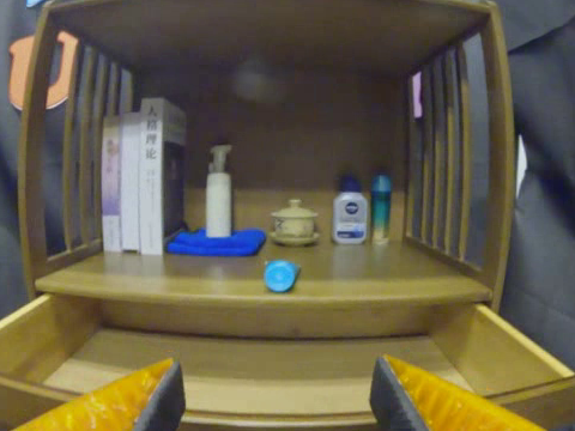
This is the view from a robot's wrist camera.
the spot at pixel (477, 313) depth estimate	0.385 m
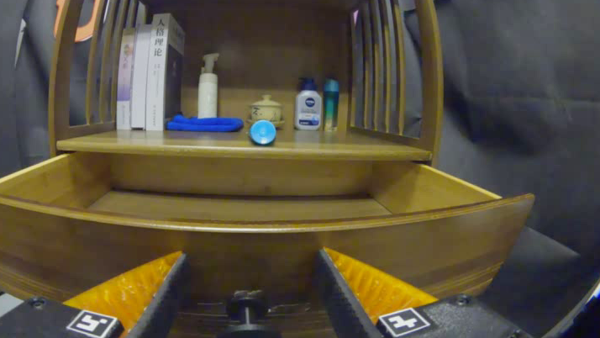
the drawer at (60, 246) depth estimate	0.120 m
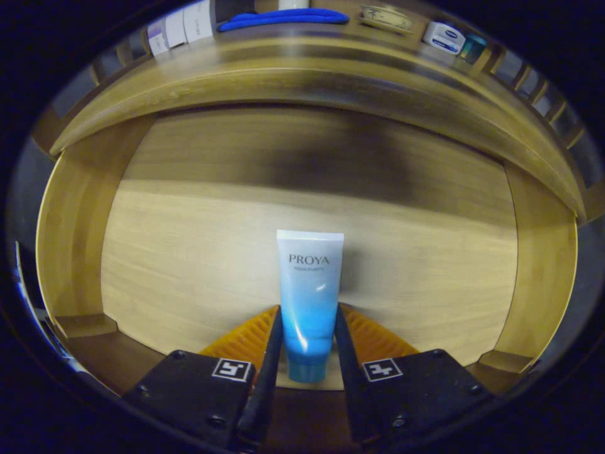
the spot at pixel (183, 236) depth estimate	0.154 m
